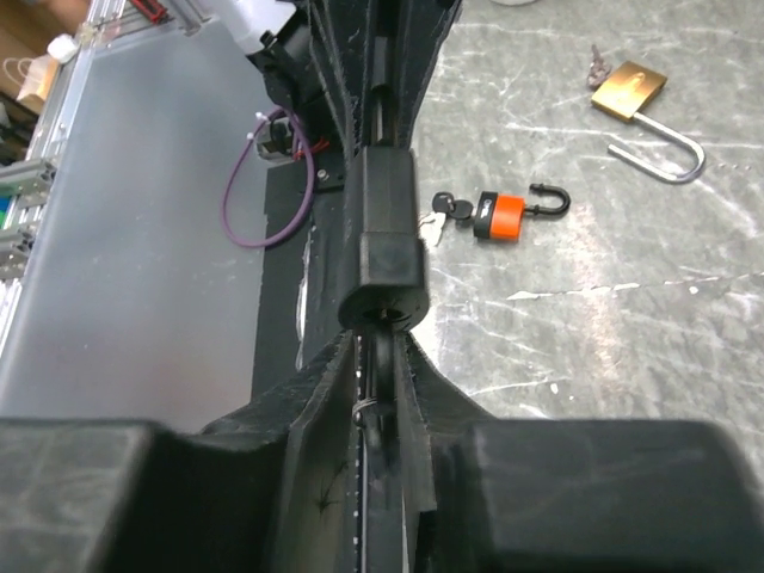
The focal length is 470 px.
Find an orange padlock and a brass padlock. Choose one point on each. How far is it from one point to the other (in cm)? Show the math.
Orange padlock: pixel (499, 214), depth ≈ 44.2 cm
Brass padlock: pixel (633, 86), depth ≈ 45.9 cm
Gap in the image plane ≈ 18.8 cm
Depth gap = 45.9 - 44.2 = 1.7 cm
Total distance = √(gap in the image plane² + depth gap²) = √(18.8² + 1.7²) = 18.9 cm
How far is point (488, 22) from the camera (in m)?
0.567
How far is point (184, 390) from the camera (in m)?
0.498
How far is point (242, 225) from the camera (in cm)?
55.8
